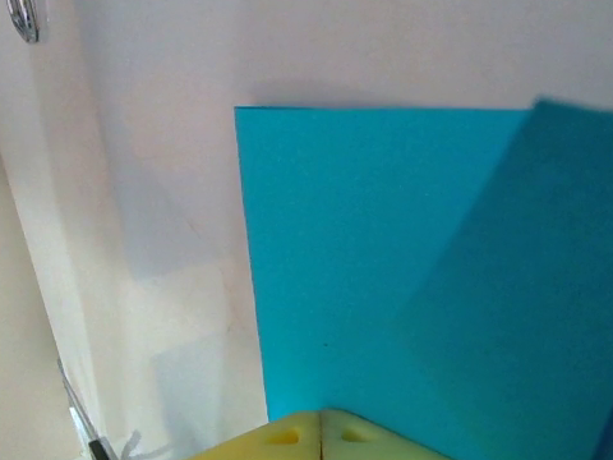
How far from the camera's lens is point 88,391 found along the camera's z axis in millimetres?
464

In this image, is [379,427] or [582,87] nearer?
[582,87]

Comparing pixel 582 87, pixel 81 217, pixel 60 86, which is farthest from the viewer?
pixel 81 217

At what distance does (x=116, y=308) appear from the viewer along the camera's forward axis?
9.90 inches

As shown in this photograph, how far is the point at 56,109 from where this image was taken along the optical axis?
0.251 m

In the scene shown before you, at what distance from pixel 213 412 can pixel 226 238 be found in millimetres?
72

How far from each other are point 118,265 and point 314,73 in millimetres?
174

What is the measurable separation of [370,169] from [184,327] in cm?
11.4

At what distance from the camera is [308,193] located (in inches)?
3.22

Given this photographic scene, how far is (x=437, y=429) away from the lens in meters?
0.071

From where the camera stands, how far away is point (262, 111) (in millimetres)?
87

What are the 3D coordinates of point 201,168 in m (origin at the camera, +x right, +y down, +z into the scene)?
(-0.025, -0.015, 0.121)

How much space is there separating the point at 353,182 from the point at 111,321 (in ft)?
0.784

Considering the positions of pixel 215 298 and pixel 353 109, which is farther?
pixel 215 298

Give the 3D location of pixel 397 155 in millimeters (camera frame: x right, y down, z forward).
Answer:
(12, -10, 65)

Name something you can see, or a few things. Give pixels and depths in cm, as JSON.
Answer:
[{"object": "paper", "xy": [344, 244], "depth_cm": 7.8}]

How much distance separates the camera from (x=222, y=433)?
0.158 meters

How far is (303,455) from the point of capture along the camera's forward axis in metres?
0.071
